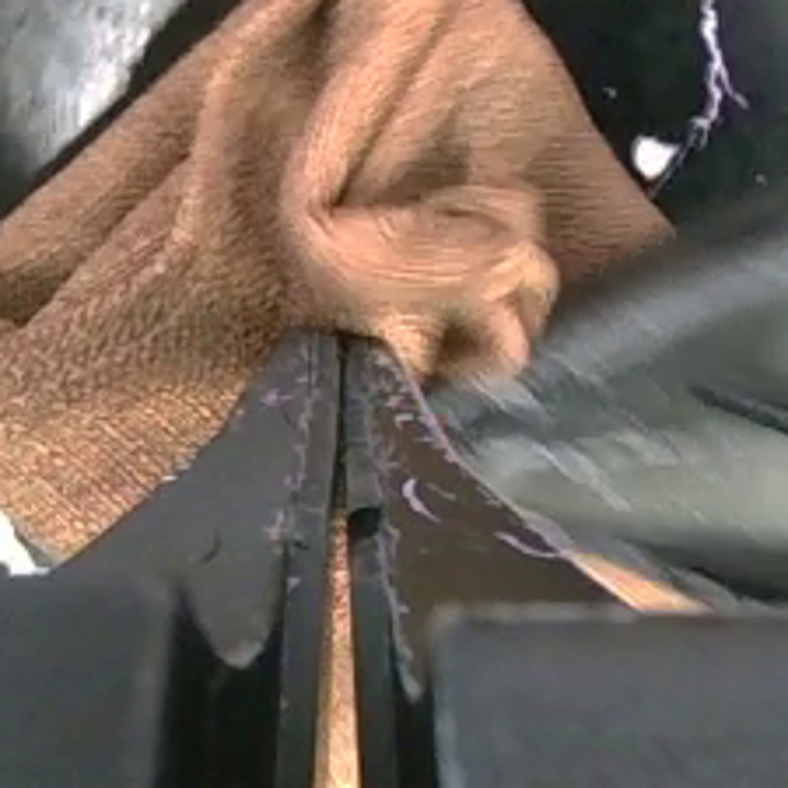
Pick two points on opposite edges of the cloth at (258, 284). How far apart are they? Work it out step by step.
Physical size ≈ 8.3 cm
Opposite edges: (6, 511), (538, 34)
Size in pixels = √((538 - 6)² + (511 - 34)²) = 715 px
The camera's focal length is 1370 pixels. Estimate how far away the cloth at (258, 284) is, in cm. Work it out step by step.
Depth = focal length · physical size / size in pixels = 1370 · 8.3 / 715 = 15.9 cm
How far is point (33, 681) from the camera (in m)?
0.033
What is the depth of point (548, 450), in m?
0.150
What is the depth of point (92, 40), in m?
0.164
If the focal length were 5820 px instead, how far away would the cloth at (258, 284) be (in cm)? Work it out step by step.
Depth = focal length · physical size / size in pixels = 5820 · 8.3 / 715 = 67.6 cm
